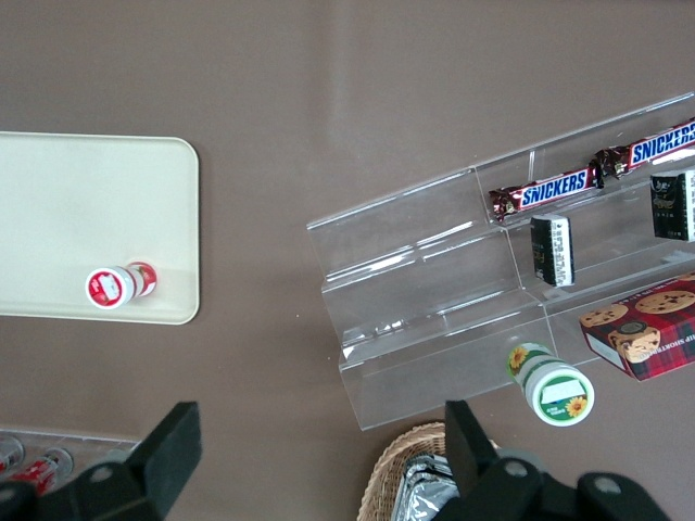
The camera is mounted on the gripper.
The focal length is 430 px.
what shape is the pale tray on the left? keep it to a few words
rectangle with rounded corners
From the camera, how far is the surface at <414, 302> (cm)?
It's 59.5cm away.
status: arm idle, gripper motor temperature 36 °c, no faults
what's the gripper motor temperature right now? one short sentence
the gripper motor is at 36 °c.
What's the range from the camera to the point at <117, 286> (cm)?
52.4cm from the camera.
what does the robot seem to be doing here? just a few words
sorting snacks and small containers
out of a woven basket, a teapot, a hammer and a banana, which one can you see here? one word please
basket
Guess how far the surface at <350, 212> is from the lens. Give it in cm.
58.2cm, roughly.
